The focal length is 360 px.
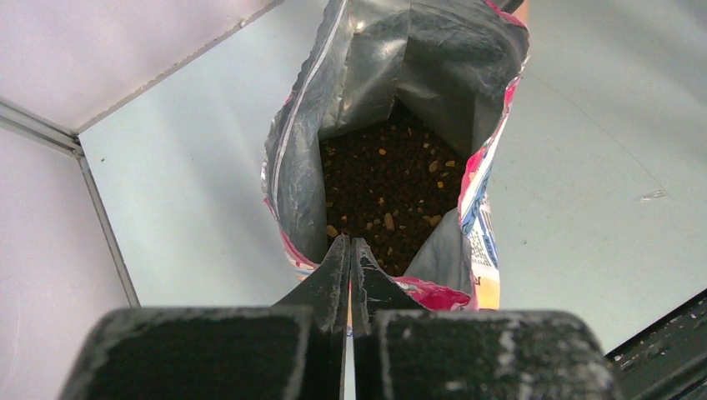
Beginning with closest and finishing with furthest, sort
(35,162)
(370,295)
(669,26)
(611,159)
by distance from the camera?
(370,295) → (611,159) → (669,26) → (35,162)

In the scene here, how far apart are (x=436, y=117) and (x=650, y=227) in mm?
305

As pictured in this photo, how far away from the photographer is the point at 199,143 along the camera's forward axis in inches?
22.67

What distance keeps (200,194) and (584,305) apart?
0.54m

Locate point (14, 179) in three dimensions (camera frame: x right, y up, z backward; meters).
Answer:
(-0.485, 0.030, -0.504)

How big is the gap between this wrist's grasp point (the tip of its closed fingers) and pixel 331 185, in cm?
25.9

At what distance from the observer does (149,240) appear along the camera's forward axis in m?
0.54

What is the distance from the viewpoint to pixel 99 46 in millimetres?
551

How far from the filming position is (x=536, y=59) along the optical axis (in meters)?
0.52

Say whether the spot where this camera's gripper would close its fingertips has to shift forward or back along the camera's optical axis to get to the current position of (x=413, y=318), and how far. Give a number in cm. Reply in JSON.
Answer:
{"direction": "back", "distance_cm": 11.6}

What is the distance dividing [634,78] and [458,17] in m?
0.40

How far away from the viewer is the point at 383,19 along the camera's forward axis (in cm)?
26.4

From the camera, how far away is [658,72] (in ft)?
1.57

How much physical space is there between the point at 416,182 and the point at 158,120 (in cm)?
46.2

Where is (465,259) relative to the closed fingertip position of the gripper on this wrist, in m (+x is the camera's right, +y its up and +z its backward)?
(0.063, -0.015, -0.049)

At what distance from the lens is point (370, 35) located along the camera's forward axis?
0.917 ft

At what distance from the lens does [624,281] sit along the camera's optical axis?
0.42 meters

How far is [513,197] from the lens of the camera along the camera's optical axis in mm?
468

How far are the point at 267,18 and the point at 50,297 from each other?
0.53m

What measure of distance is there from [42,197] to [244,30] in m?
0.41

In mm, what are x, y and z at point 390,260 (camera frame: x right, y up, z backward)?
(36, -62, -376)

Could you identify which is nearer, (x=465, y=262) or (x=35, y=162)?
(x=465, y=262)

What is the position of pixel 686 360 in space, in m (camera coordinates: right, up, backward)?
(0.359, -0.173, -0.386)

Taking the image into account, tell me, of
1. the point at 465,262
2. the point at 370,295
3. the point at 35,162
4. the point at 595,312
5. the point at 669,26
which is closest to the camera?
the point at 370,295

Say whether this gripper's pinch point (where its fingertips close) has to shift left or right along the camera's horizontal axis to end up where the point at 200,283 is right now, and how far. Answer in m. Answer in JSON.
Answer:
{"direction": "left", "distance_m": 0.220}

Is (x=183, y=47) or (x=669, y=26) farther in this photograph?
(x=183, y=47)

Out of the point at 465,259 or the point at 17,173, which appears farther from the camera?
the point at 17,173
